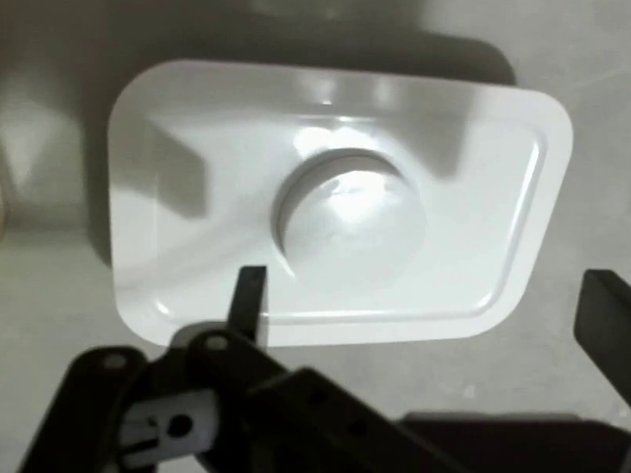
Input: What's the length of the vector from the surface at (79, 413) to the surface at (475, 71) in m? A rough figure will do. Return JSON.
Output: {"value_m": 0.18}
Input: Straight-line distance, the surface at (21, 171) to the surface at (228, 170) in m? A rough figure will do. Return JSON.
Output: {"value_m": 0.07}
Input: The surface at (21, 171): how much farther than the surface at (79, 413) in m? A rough figure will do. Return JSON.
Output: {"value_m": 0.11}
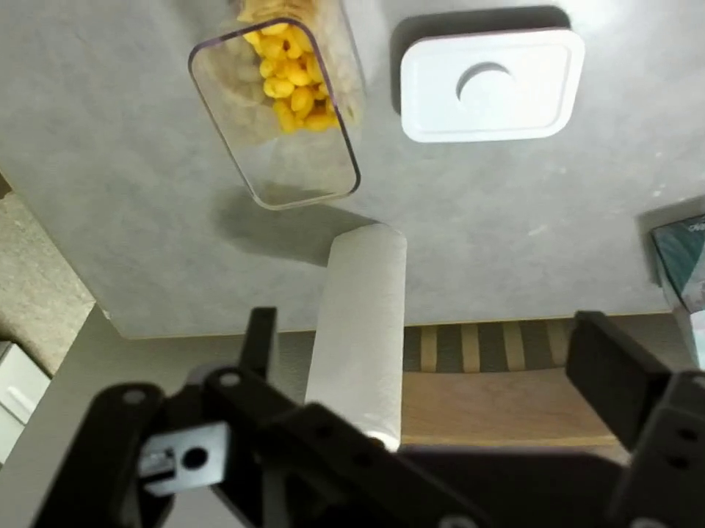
Input: What's the length of the vector from the surface at (612, 131) to the surface at (18, 325) in m? A rough figure will do. Return JSON.
Output: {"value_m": 2.23}
Input: Straight-line distance, the surface at (296, 174) to the surface at (96, 333) in m? A rough figure will do. Return JSON.
Output: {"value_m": 0.67}
Input: The surface at (96, 333): how much farther than the surface at (145, 64) in m? A rough figure will do. Return JSON.
Output: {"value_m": 0.52}
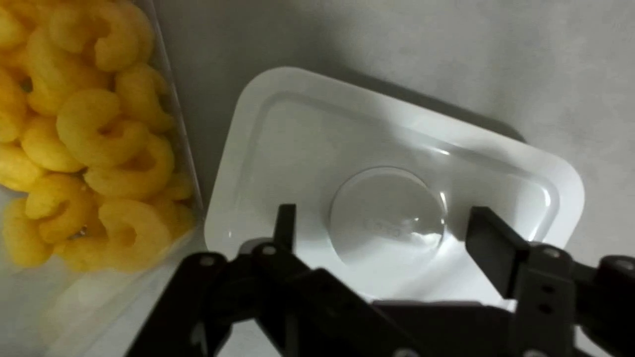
Input: What's the length of the vector from the surface at (342, 324) to the surface at (23, 311) in m? A rough figure will do. Return JSON.
Output: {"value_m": 0.25}
Input: Straight-line distance, the surface at (134, 101) to the surface at (462, 207) in m? A rough figure will do. Return JSON.
Output: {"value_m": 0.17}
